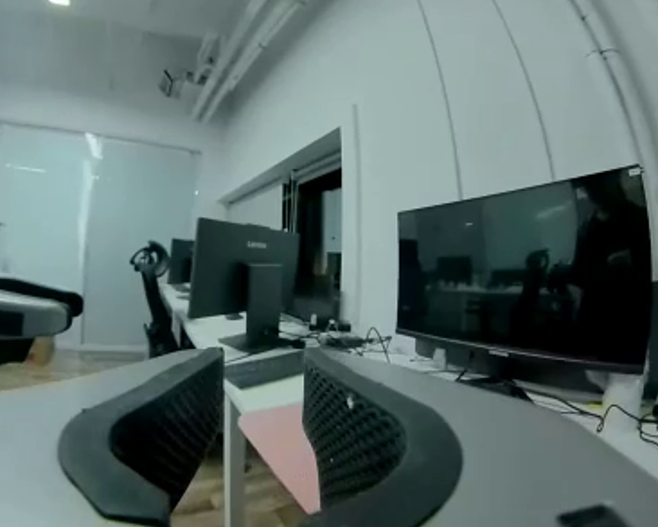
<question>In this picture, how far from the camera is the surface at x=241, y=13? Give it in cm. Round it. Answer in JSON.</question>
<answer>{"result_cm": 200}</answer>
<question>Which of the surface at x=475, y=89 and the surface at x=139, y=270 is the camera farther from? Answer in JSON.</question>
<answer>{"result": "surface at x=139, y=270"}</answer>
<question>From where the camera is, is the surface at x=186, y=103 the more distant one compared to the surface at x=257, y=389? Answer in JSON.</question>
<answer>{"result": true}</answer>
<question>Depth order question: does the surface at x=202, y=446 come after the surface at x=130, y=15 going away from the camera? Answer in JSON.</question>
<answer>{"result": false}</answer>
<question>dist the surface at x=130, y=15 to the surface at x=241, y=13? Give it in cm. Round it. Answer in JSON.</question>
<answer>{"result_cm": 128}</answer>
